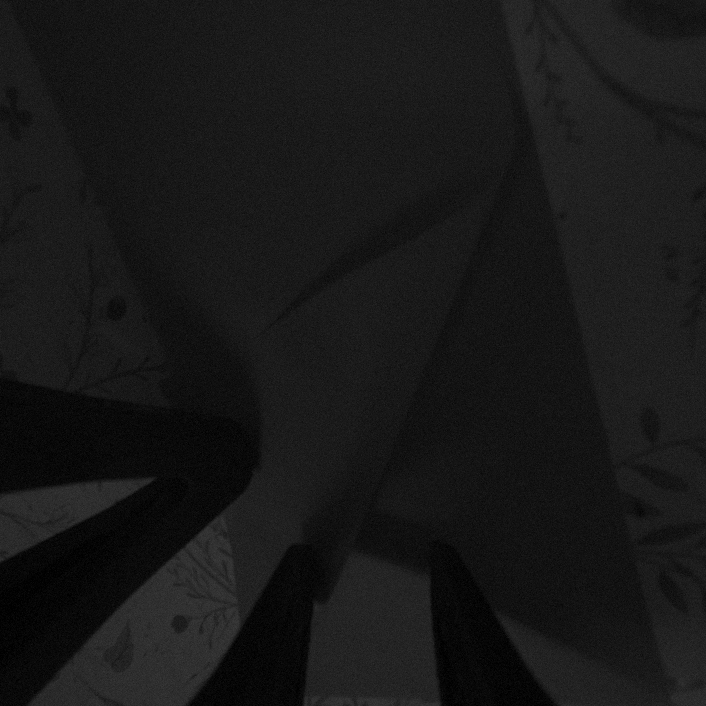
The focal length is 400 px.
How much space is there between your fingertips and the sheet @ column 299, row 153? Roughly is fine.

91mm.

